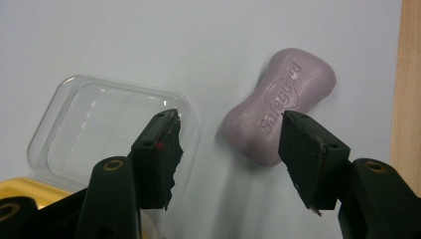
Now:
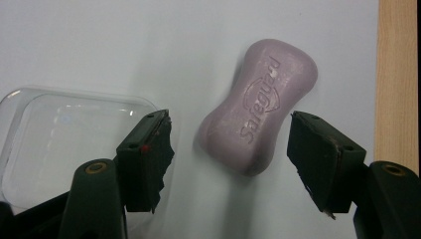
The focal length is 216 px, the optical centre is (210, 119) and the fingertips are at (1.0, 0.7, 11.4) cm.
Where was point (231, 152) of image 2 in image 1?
[250, 141]
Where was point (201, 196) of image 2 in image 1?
[219, 183]
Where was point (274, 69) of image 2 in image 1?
[295, 72]
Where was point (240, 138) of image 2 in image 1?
[260, 129]
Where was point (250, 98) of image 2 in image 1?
[271, 95]
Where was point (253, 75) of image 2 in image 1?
[276, 76]
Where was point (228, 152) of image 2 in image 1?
[248, 141]
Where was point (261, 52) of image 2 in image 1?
[284, 57]
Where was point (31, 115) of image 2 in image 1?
[79, 99]
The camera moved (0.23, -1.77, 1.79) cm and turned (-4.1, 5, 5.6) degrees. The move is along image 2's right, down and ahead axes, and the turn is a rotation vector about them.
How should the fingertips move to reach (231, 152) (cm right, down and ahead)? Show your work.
Match in image 1: (250, 141)
Lens distortion: small
With the camera's turn undone = (250, 141) rotated by (4.1, -5, -5.6) degrees = (232, 122)
Shift in y = 122 - 152 = -30 px
Pixels from centre = 122 - 119 = 3 px
Depth = (focal length * move down - pixels from centre * move ahead) / shift = (216 * (-1.77) - 3 * 1.79) / (-30) = (-382.32 - 5.37) / (-30) = -387.69 / (-30) = 12.9 cm
Right of the camera = (x - centre x) * depth / focal length = (231 - 210) * 12.9 / 216 = 1.3 cm
Down from the camera = (y - centre y) * depth / focal length = (152 - 119) * 12.9 / 216 = 2.0 cm
Offset = (right, down, depth) - fingertips = (1.3, 2.0, 12.9) - (1.0, 0.7, 11.4) = (0.3, 1.3, 1.5) cm
Between the fingers? maybe
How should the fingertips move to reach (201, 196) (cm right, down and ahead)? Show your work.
Match in image 1: (219, 183)
Lens distortion: small
With the camera's turn undone = (219, 183) rotated by (4.1, -5, -5.6) degrees = (206, 166)
Shift in y = 166 - 196 = -30 px
Pixels from centre = 166 - 119 = 47 px
Depth = (focal length * move down - pixels from centre * move ahead) / shift = (216 * (-1.77) - 47 * 1.79) / (-30) = (-382.32 - 84.13) / (-30) = -466.45 / (-30) = 15.5 cm
Right of the camera = (x - centre x) * depth / focal length = (201 - 210) * 15.5 / 216 = -0.6 cm
Down from the camera = (y - centre y) * depth / focal length = (196 - 119) * 15.5 / 216 = 5.5 cm
Offset = (right, down, depth) - fingertips = (-0.6, 5.5, 15.5) - (1.0, 0.7, 11.4) = (-1.6, 4.8, 4.1) cm
Between the fingers? no
